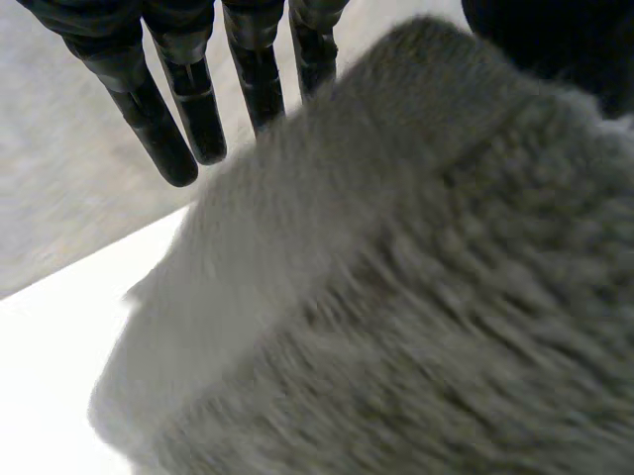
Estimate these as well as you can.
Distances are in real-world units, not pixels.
* **the spot at (64, 274) to the spot at (238, 102) straight line:** 37.3 centimeters
* **the spot at (22, 154) z-depth:** 50.0 centimeters
* **the spot at (238, 102) distance from lens:** 65.4 centimeters
